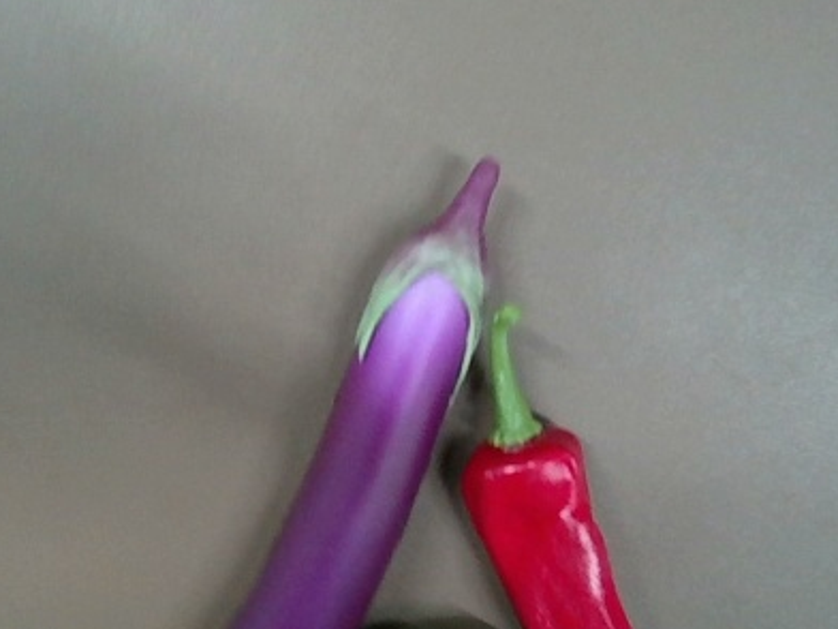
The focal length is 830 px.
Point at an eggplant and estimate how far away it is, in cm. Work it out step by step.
Position in the image: (347, 499)
Edges: (309, 465), (409, 514)
Size in pixels = sqrt((409 - 309)**2 + (514 - 465)**2) = 111 px
Real size ~ 3.7 cm
Distance = focal length * real size / size in pixels = 830 * 3.7 / 111 = 27.7 cm
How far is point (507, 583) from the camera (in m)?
0.28
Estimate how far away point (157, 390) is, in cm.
30.4
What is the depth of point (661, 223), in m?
0.28
